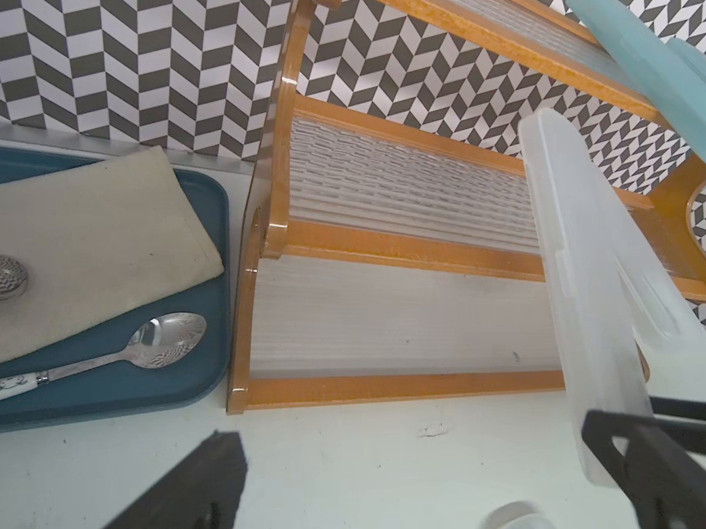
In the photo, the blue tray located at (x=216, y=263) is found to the left of the gripper.
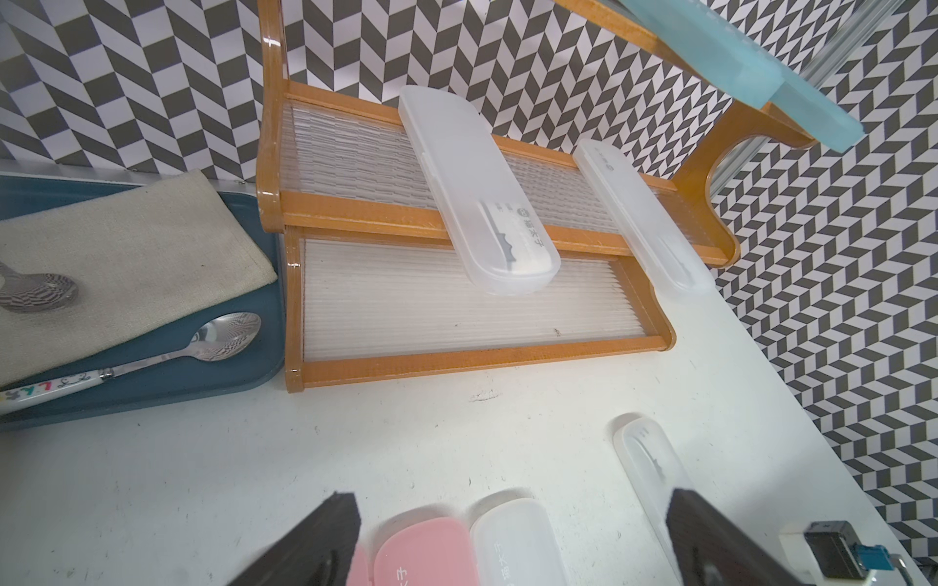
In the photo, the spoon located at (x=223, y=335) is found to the left of the gripper.
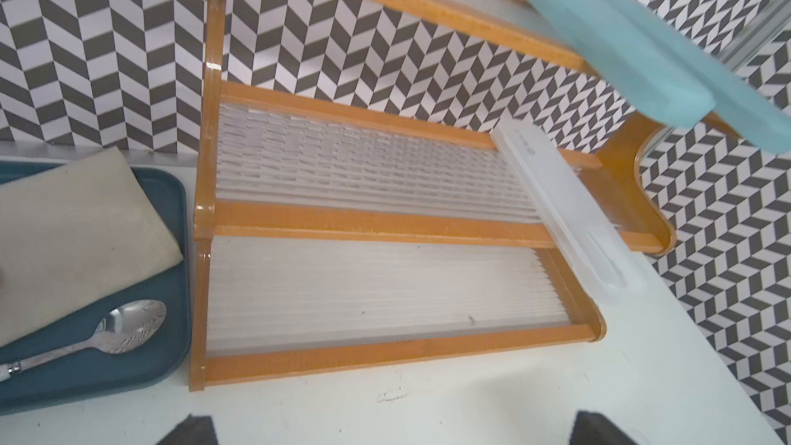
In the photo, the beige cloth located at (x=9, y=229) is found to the left of the gripper.
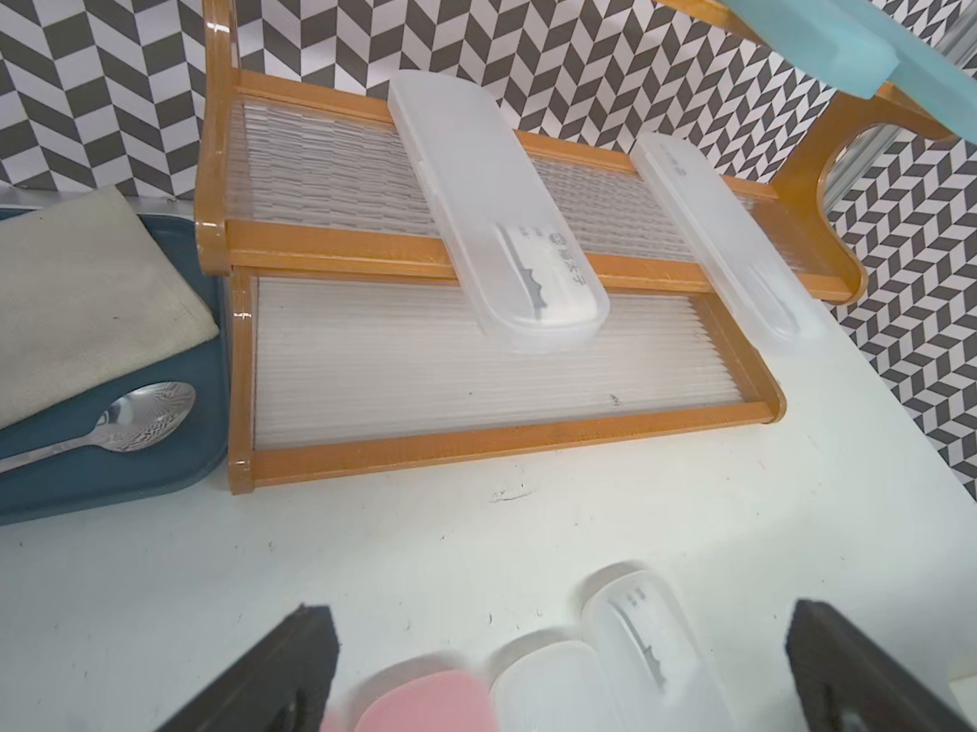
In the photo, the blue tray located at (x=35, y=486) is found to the left of the gripper.
